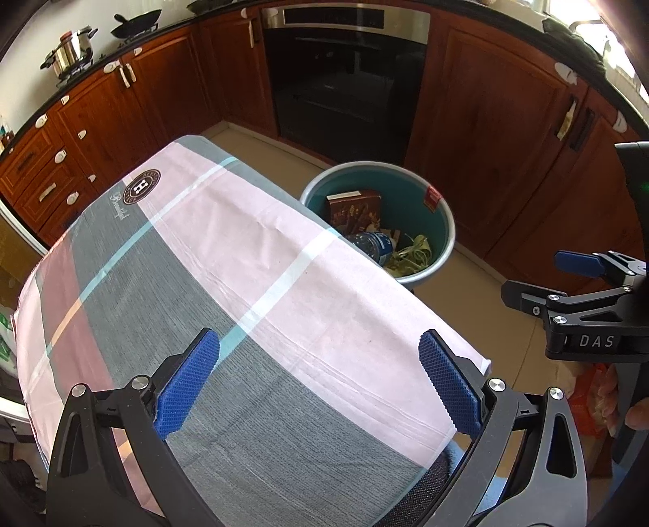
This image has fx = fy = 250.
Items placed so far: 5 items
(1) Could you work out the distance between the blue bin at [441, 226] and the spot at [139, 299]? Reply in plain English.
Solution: Going straight from the blue bin at [441, 226] to the spot at [139, 299] covers 0.452 meters.
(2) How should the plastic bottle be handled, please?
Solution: Grip it gently to avoid crushing it.
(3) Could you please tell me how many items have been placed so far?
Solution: So far, 5 items have been placed.
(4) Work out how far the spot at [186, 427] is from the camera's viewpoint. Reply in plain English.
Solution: In camera coordinates, the spot at [186, 427] has a depth of 0.162 meters.
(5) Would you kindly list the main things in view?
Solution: Checked cloth, round bin, cabinets, oven, pot, pan, gripper jaws.
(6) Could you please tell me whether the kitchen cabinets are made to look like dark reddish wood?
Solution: Yes, they are.
